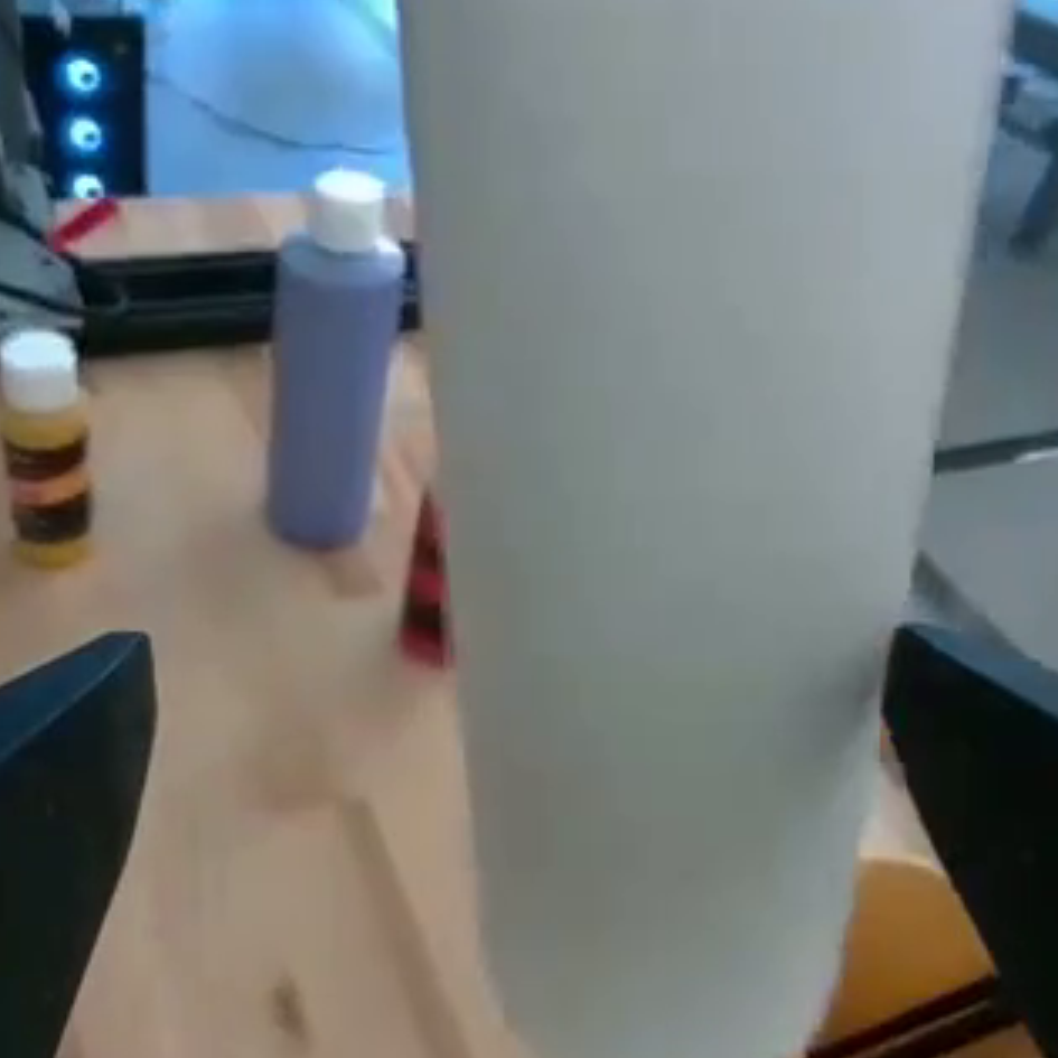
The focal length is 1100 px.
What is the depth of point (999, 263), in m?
2.984
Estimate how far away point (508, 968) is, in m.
0.133
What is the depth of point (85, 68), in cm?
205.5
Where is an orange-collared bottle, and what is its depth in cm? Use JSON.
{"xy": [41, 394], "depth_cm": 41.1}
